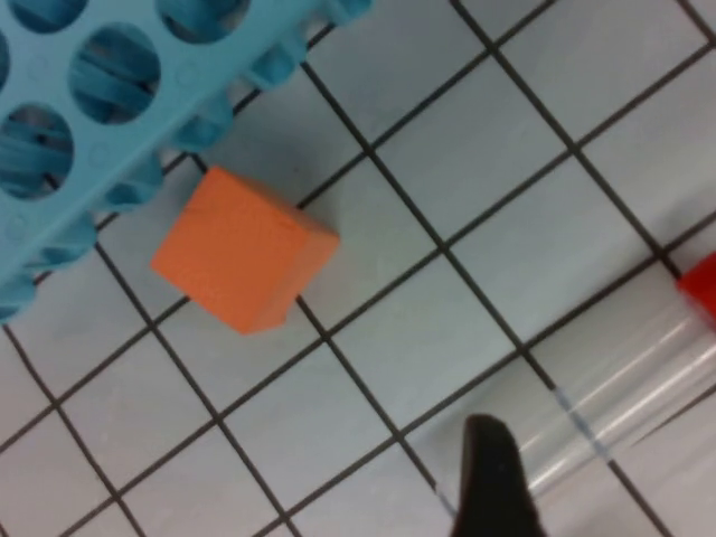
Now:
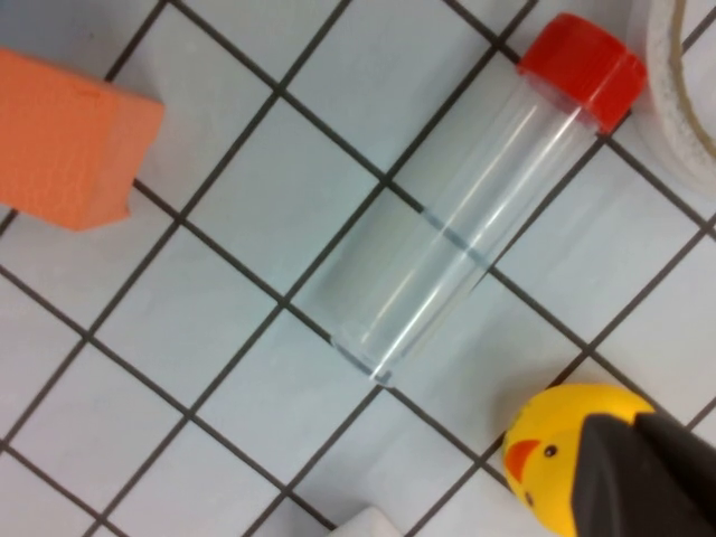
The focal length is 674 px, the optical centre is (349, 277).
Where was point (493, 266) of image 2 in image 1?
[614, 460]
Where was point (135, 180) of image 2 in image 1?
[298, 296]
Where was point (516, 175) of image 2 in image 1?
[653, 379]
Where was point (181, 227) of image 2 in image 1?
[325, 344]
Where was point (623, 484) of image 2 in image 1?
on the gripper
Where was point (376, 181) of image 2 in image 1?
[512, 348]
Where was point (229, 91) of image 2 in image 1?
[399, 238]
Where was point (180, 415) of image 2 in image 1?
[277, 515]
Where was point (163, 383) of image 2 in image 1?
[270, 480]
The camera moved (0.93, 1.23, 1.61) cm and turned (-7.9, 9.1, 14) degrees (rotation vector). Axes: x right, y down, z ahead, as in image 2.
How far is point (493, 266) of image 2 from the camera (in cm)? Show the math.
Same point in image 1: (614, 460)
Lens distortion: small
With the camera's turn undone = (614, 460) rotated by (7.9, -9.1, -14) degrees = (516, 306)
Shift in y = 306 - 266 = 40 px
Pixels from centre = 306 - 277 = 29 px
Depth = (focal length · move down - pixels from centre · move ahead) / shift = (674 · 1.23 - 29 · 1.61) / 40 = (829.02 - 46.69) / 40 = 782.33 / 40 = 19.6 cm
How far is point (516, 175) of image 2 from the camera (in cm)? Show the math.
Same point in image 1: (653, 379)
Lens distortion: small
With the camera's turn undone = (653, 379) rotated by (7.9, -9.1, -14) degrees = (535, 224)
Shift in y = 224 - 175 = 49 px
Pixels from centre = 224 - 277 = -53 px
Depth = (focal length · move down - pixels from centre · move ahead) / shift = (674 · 1.23 - (-53) · 1.61) / 49 = (829.02 - (-85.33)) / 49 = 914.35 / 49 = 18.7 cm
